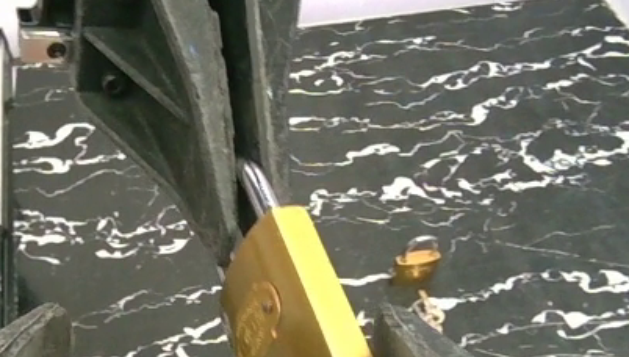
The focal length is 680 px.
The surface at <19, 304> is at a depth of 0.53 metres.
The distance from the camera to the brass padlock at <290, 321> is 0.14 metres.
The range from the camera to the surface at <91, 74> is 0.20 metres.
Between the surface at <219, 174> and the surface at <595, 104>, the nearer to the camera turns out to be the surface at <219, 174>.
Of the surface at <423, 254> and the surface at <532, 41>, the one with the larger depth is the surface at <532, 41>.
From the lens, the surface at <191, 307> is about 0.54 metres away.
